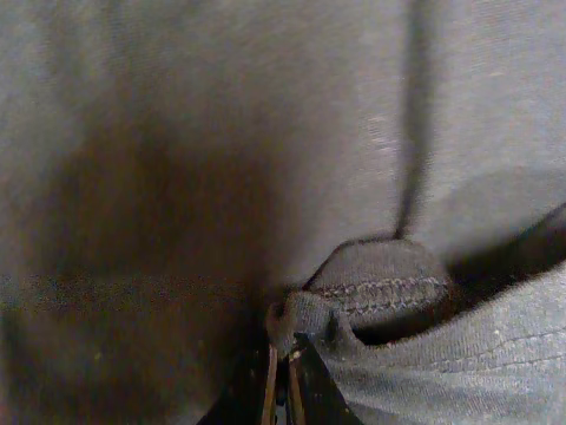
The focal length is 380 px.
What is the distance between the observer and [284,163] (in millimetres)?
97

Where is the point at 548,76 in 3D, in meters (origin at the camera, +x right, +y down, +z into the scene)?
(0.069, -0.035, 0.098)

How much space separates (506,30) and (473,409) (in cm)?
10.3

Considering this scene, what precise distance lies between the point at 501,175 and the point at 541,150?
1.3 centimetres

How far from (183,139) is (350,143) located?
0.137 ft

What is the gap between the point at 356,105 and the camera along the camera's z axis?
3.77 inches

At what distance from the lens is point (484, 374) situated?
0.11 meters

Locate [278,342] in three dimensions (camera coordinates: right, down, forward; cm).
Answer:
(-0.1, 3.2, 9.5)

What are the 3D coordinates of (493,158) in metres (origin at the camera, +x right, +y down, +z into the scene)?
(0.056, -0.014, 0.101)

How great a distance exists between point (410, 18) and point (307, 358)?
8.2cm

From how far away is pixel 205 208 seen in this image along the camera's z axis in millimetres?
98

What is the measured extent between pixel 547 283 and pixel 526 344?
1.8cm

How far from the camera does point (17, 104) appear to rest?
0.09 metres

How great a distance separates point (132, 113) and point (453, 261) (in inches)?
3.64

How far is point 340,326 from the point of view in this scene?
0.10 meters

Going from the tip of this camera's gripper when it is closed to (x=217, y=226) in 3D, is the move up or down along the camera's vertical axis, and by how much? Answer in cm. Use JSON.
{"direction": "up", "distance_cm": 3.0}

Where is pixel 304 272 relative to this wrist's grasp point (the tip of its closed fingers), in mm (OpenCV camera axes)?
(6, -18, 6)

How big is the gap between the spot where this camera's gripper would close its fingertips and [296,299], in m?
0.01

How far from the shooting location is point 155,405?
0.10m

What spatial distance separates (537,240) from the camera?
0.11 m

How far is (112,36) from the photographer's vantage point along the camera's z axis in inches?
3.48

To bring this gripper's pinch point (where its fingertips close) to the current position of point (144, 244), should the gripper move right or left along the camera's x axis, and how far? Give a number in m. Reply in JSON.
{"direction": "left", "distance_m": 0.035}
